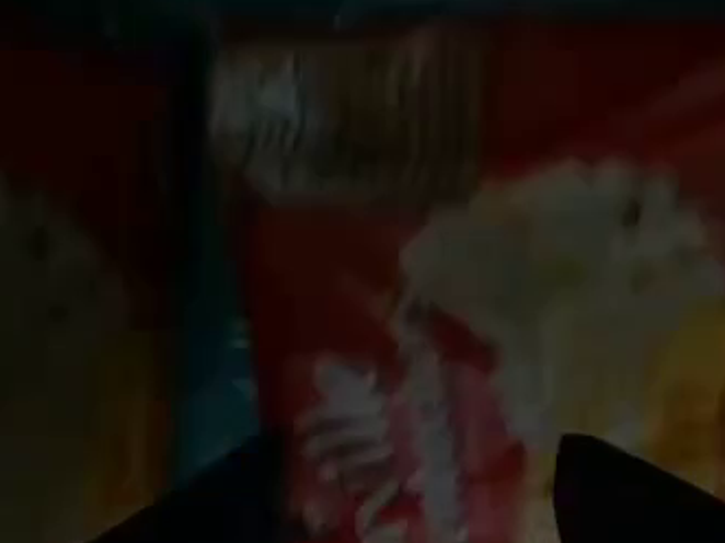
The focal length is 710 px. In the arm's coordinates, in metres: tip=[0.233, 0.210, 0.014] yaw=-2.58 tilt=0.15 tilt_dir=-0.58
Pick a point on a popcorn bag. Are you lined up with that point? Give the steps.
Popcorn bag: at (566, 206)
Where the gripper would land: (434, 460)
Error right in the image ≈ 0.019 m
Error up in the image ≈ 0.039 m
Image right, in the arm's axes = (cos(yaw), sin(yaw)) = (cos(-2.58), sin(-2.58)) = (-0.846, -0.533)
Image up, in the arm's axes = (-sin(yaw), cos(yaw)) = (0.533, -0.846)
Move = error right × image right + error up × image up = 0.019 × (-0.846, -0.533) + 0.039 × (0.533, -0.846) = (0.005, -0.043) m
Target = tip + move = (0.233, 0.210) + (0.005, -0.043) = (0.238, 0.167) m
Length of the move = √(0.005² + (-0.043)²) = 0.043 m
Lined up (within 0.02 m)? 0.043 ≥ 0.02, so no
